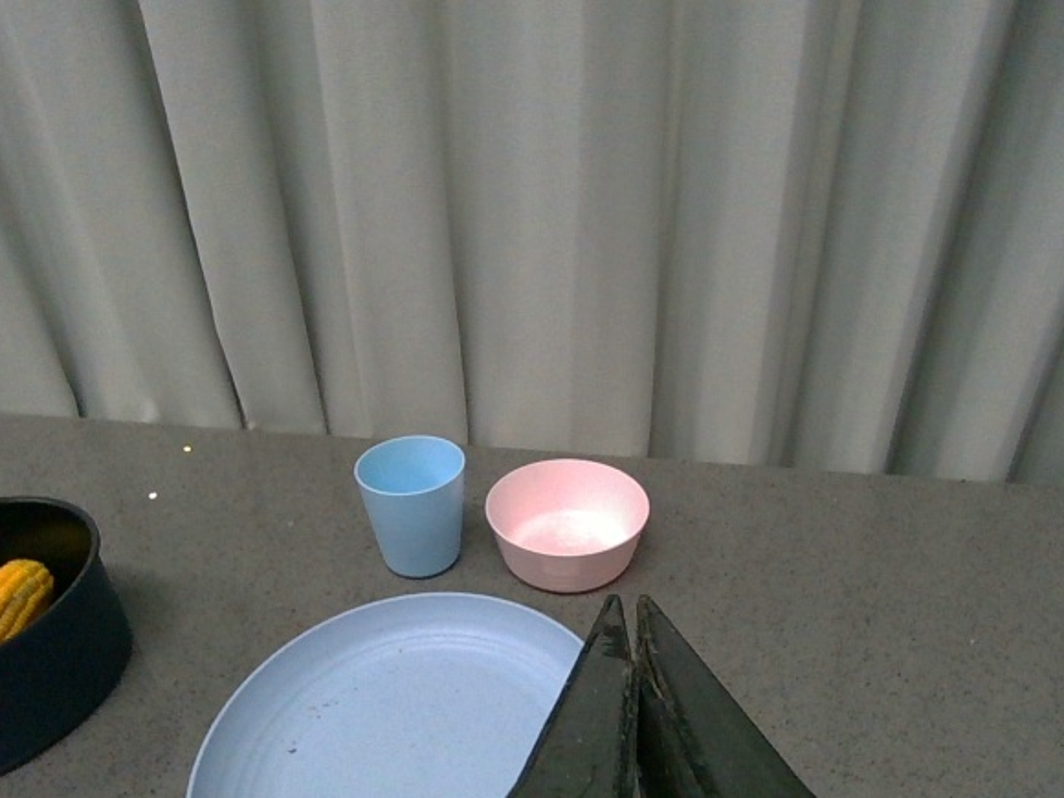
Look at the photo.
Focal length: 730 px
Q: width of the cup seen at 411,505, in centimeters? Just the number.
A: 6.8
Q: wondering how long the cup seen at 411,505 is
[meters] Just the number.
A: 0.104
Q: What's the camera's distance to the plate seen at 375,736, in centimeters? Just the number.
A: 41.3
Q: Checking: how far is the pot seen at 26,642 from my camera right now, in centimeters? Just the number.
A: 38.0
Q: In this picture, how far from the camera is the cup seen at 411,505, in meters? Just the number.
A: 0.487
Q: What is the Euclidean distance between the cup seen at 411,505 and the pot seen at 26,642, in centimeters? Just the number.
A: 22.2
